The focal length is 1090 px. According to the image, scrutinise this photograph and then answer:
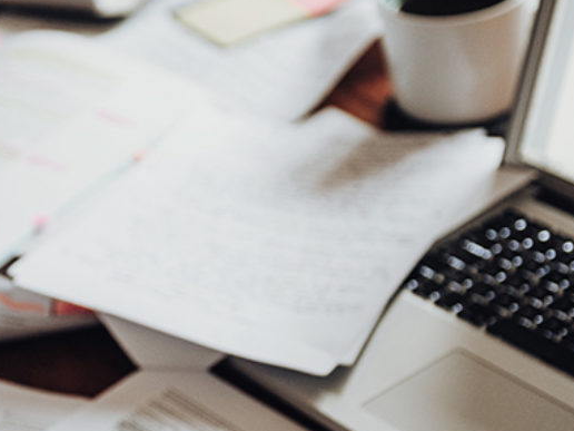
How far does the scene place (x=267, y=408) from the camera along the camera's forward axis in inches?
24.3

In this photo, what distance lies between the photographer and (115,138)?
823 millimetres

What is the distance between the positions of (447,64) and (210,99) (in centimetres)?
20

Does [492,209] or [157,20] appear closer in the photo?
[492,209]

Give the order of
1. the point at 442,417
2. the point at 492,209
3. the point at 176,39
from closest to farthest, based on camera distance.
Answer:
the point at 442,417
the point at 492,209
the point at 176,39

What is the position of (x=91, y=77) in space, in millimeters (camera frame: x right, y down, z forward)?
(-160, -113, 885)

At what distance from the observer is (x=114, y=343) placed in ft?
2.20

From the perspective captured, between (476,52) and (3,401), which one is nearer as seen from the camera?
(3,401)

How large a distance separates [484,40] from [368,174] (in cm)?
12

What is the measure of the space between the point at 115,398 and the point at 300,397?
11cm

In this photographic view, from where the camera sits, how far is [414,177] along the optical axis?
77 centimetres

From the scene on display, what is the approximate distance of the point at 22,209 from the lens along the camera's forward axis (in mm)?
752

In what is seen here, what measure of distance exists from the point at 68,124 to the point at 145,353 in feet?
0.85

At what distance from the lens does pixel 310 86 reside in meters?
0.91

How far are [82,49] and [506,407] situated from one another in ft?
1.63

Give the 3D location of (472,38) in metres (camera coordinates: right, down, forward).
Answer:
(0.13, -0.12, 0.79)

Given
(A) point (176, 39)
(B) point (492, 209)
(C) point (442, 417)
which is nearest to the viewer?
(C) point (442, 417)

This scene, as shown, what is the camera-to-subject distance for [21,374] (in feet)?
2.12

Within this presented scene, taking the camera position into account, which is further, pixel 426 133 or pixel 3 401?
pixel 426 133

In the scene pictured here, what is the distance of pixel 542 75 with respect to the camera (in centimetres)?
70

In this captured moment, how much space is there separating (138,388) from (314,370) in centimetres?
11

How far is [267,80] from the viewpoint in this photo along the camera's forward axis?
0.92 m

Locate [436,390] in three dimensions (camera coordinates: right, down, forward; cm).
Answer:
(8, 9, 60)
